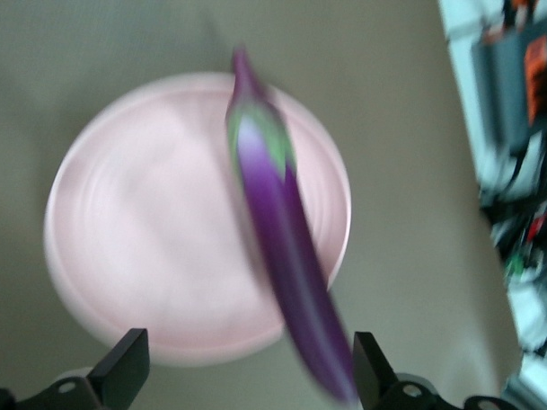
To place the purple eggplant at pixel column 259, row 141 at the pink plate at pixel column 151, row 249, the robot would have to move it horizontally to the left in the image.
Looking at the image, the purple eggplant at pixel column 259, row 141 is positioned relative to the pink plate at pixel column 151, row 249 in this vertical direction: up.
